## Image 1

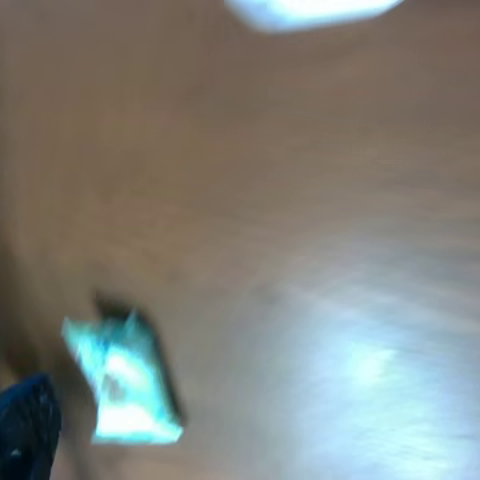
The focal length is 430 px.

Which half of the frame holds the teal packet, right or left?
left

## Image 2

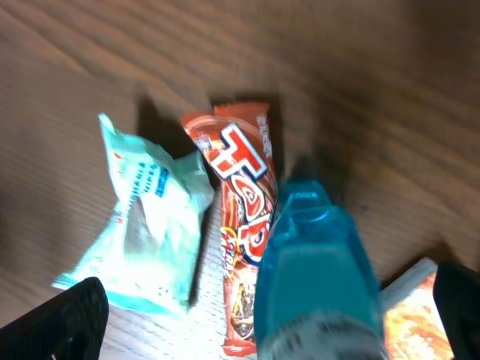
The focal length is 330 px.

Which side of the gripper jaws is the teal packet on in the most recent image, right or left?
left

